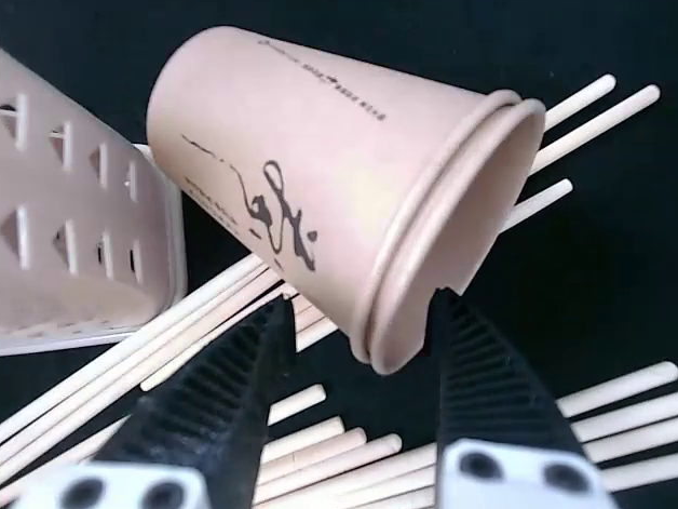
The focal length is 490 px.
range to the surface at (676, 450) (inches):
6
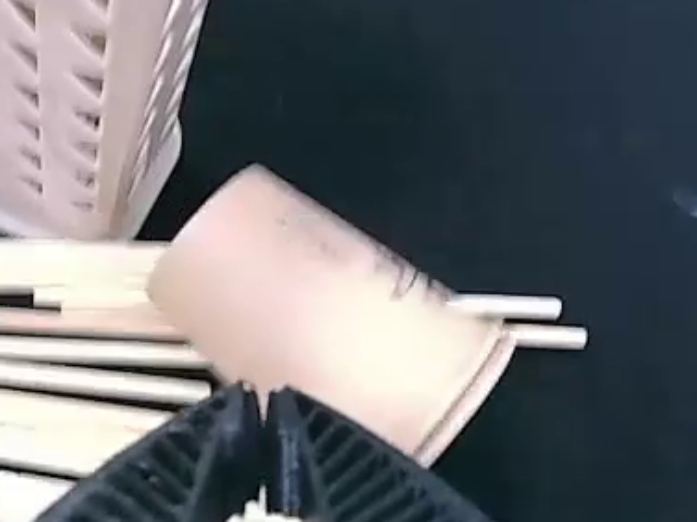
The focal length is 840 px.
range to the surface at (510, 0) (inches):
15
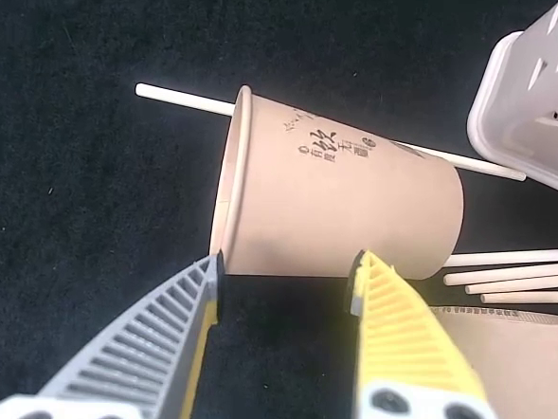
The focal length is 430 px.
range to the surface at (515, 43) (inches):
8
